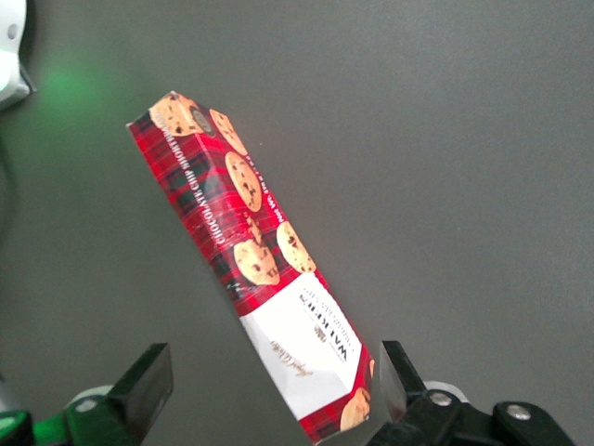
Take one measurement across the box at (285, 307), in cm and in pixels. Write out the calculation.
Real size ~ 23.1 cm
Endpoints: (159, 99), (356, 424)
Apparent size = sqrt((356 - 159)**2 + (424 - 99)**2) = 380 px
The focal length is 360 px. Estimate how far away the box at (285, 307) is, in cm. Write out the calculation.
Distance from the camera = focal length * real size / apparent size = 360 * 23.1 / 380 = 21.9 cm
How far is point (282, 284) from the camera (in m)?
0.236
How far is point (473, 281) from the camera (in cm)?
28.0
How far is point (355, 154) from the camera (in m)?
0.286
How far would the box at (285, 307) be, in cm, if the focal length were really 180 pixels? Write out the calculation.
Distance from the camera = focal length * real size / apparent size = 180 * 23.1 / 380 = 10.9 cm
